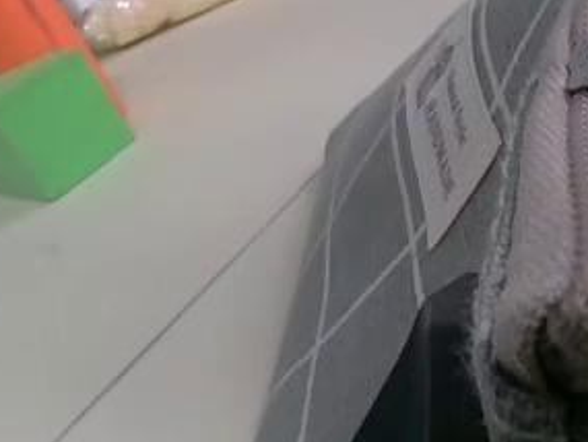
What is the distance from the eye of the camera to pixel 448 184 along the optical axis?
5.70 inches

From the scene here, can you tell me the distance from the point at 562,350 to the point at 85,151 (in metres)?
0.365

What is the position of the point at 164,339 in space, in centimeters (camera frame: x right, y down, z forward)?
(-3.8, 3.6, 25.3)

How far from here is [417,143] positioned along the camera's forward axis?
16.5cm

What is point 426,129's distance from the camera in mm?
164

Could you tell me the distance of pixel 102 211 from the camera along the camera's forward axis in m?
0.360

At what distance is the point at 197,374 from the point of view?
0.754 ft

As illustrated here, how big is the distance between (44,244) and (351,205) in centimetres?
19.6

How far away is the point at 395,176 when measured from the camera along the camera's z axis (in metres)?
0.172

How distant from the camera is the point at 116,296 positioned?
289 millimetres

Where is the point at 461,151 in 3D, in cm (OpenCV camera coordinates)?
(3.0, -1.2, 14.5)

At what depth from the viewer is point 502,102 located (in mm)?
136

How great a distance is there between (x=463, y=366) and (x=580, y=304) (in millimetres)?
18

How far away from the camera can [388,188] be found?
6.83 inches

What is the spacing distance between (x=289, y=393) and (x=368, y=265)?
0.039 meters

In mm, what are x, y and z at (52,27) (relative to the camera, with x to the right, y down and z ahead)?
(-113, -92, 414)
